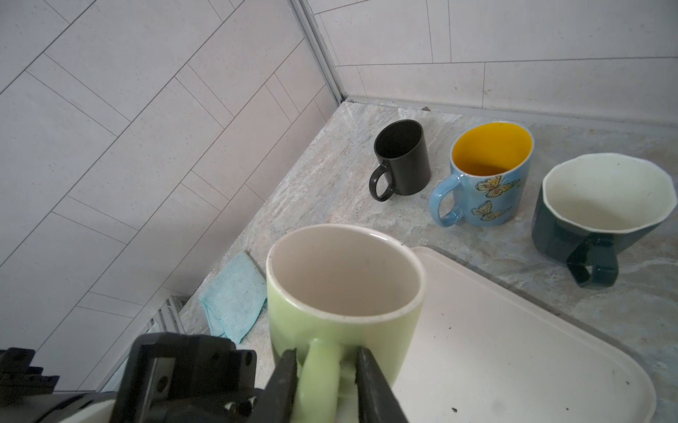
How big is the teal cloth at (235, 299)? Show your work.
Real span: about 15.5 cm
Endpoints: (210, 330), (259, 272)
Span in pixels = sqrt((259 - 210)^2 + (330 - 272)^2) = 76 px
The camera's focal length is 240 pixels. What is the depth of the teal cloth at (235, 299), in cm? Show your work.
Distance from the camera = focal length * real span / span in pixels = 240 * 15.5 / 76 = 48.9 cm
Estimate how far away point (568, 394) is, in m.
0.245
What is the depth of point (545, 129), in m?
0.385
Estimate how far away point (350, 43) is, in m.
0.575
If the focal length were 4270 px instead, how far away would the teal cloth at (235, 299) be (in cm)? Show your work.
Distance from the camera = focal length * real span / span in pixels = 4270 * 15.5 / 76 = 870.9 cm
